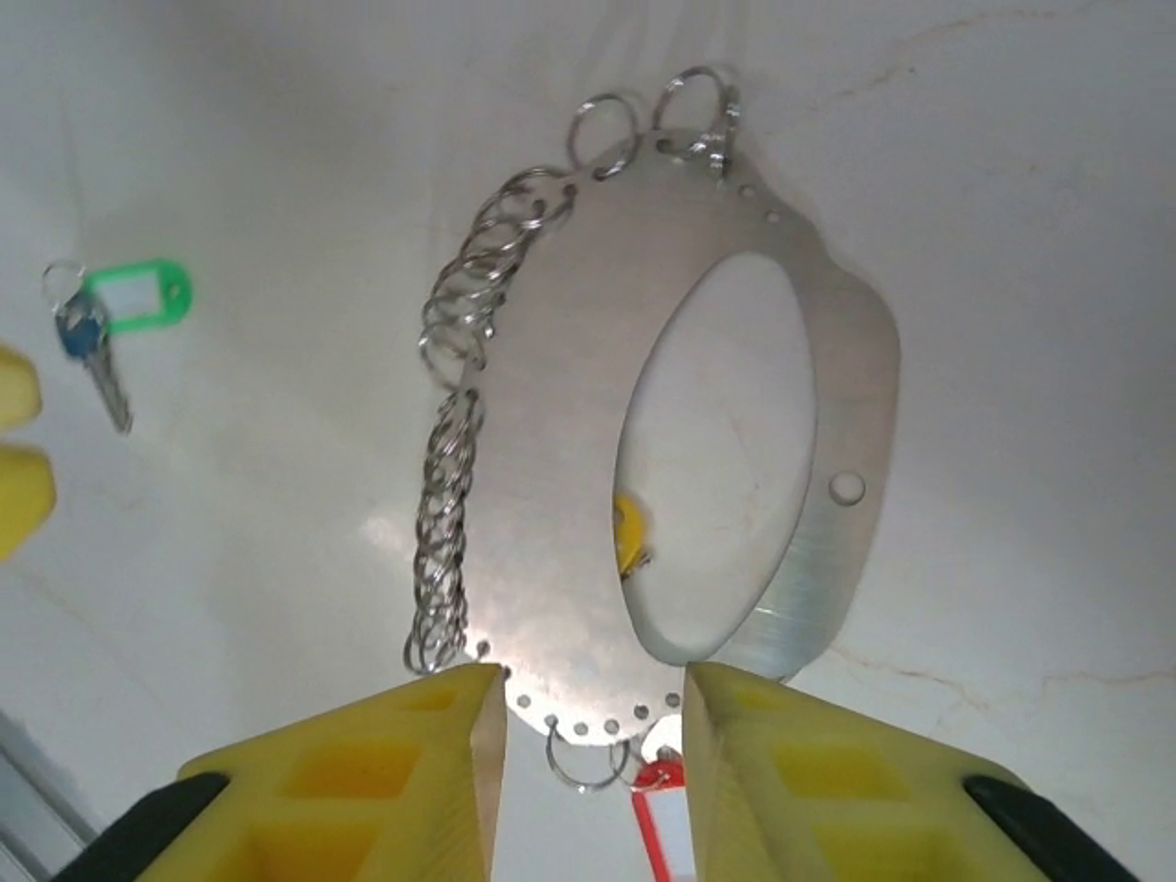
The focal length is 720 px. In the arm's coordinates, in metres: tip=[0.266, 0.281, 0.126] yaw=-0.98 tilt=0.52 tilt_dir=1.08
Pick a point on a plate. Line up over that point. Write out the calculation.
Plate: pixel (552, 478)
Where the gripper would land: (698, 554)
Gap right in the image ≈ -0.043 m
Gap up in the image ≈ 0.020 m
Image right, in the arm's axes = (cos(yaw), sin(yaw)) = (cos(-0.98), sin(-0.98)) = (0.557, -0.830)
Image up, in the arm's axes = (-sin(yaw), cos(yaw)) = (0.830, 0.557)
Move = gap right × image right + gap up × image up = -0.043 × (0.557, -0.830) + 0.020 × (0.830, 0.557) = (-0.007, 0.047) m
Target = tip + move = (0.266, 0.281) + (-0.007, 0.047) = (0.259, 0.328) m
Distance to move = √((-0.007)² + 0.047²) = 0.048 m
Lined up before moving (within 0.02 m)? 0.048 ≥ 0.02, so no
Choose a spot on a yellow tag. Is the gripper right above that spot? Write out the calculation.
Yellow tag: pixel (629, 530)
Where the gripper would land: (698, 554)
Gap right in the image ≈ -0.020 m
Gap up in the image ≈ 0.006 m
Image right, in the arm's axes = (cos(yaw), sin(yaw)) = (cos(-0.98), sin(-0.98)) = (0.557, -0.830)
Image up, in the arm's axes = (-sin(yaw), cos(yaw)) = (0.830, 0.557)
Move = gap right × image right + gap up × image up = -0.020 × (0.557, -0.830) + 0.006 × (0.830, 0.557) = (-0.006, 0.020) m
Target = tip + move = (0.266, 0.281) + (-0.006, 0.020) = (0.260, 0.301) m
Distance to move = √((-0.006)² + 0.020²) = 0.021 m
Lined up (within 0.02 m)? 0.021 ≥ 0.02, so no
